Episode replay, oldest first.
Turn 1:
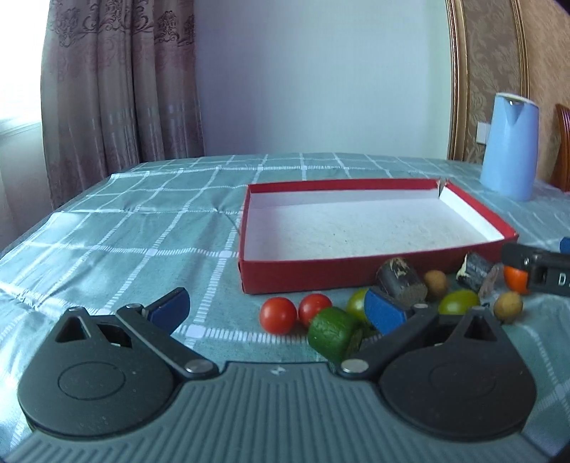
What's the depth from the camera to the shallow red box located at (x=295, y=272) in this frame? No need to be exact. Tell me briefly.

21 cm from the camera.

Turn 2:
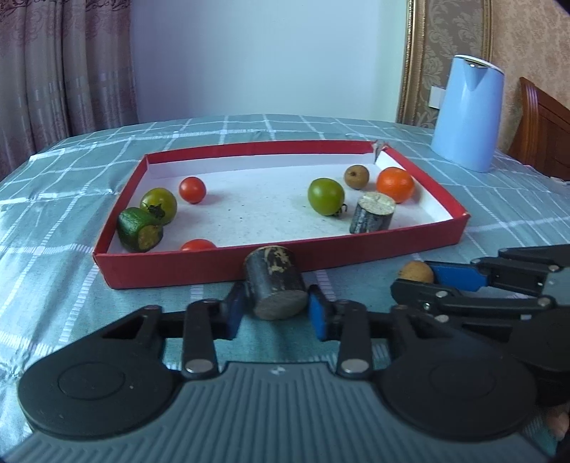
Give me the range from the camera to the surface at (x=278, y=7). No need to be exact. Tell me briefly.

About 81 cm from the camera.

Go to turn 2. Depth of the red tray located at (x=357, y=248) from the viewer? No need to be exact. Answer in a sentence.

It's 19 cm away.

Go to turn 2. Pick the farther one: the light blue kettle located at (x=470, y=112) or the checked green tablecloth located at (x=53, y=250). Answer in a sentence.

The farther one is the light blue kettle.

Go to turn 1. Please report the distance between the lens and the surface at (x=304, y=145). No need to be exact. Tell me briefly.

122 cm.

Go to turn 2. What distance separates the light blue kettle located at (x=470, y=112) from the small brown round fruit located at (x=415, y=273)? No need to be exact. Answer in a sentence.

They're about 43 cm apart.

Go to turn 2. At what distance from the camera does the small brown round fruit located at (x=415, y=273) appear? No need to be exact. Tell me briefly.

17 cm, roughly.

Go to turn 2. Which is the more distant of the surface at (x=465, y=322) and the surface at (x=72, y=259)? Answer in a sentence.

The more distant is the surface at (x=72, y=259).

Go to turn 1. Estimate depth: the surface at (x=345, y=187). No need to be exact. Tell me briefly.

37 cm from the camera.

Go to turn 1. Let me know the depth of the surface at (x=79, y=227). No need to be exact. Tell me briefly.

Roughly 33 cm from the viewpoint.

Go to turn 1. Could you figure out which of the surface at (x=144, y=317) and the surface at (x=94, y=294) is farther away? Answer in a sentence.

The more distant is the surface at (x=94, y=294).

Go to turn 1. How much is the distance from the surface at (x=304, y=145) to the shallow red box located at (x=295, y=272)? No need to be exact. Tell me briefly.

Roughly 110 cm.

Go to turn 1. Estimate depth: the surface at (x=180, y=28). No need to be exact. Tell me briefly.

Approximately 100 cm.

